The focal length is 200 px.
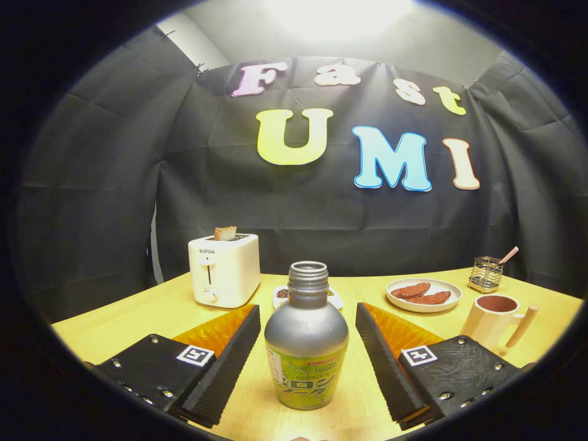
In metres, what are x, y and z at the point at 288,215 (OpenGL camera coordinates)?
(-0.018, 0.021, -0.693)

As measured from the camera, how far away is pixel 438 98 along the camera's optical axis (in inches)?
23.50

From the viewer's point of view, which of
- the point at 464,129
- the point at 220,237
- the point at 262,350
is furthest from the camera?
the point at 464,129

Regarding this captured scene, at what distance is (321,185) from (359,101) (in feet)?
1.492

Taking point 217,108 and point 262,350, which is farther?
point 217,108

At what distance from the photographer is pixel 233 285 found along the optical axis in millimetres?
377

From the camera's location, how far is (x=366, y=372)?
170 millimetres

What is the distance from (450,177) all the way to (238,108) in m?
0.945

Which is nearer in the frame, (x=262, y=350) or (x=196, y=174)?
(x=262, y=350)

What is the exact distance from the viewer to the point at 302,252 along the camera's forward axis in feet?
2.254

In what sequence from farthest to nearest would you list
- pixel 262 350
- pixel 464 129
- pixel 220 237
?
pixel 464 129 > pixel 220 237 > pixel 262 350

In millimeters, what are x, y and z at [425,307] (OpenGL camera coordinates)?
(258, -197, -301)

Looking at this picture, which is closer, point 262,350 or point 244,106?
point 262,350

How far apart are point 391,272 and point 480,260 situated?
1.091 ft

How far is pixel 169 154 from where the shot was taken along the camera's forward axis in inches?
30.10

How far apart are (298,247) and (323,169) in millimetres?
322

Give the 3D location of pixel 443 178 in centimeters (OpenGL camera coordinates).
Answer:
(57.5, 19.8, -61.2)

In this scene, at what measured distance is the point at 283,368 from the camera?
102 millimetres

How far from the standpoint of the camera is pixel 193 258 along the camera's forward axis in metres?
0.374

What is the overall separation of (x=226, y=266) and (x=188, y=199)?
1.708 ft

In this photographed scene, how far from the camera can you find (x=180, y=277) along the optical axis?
57.1 cm

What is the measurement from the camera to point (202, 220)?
740 millimetres

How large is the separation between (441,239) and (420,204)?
0.182 meters
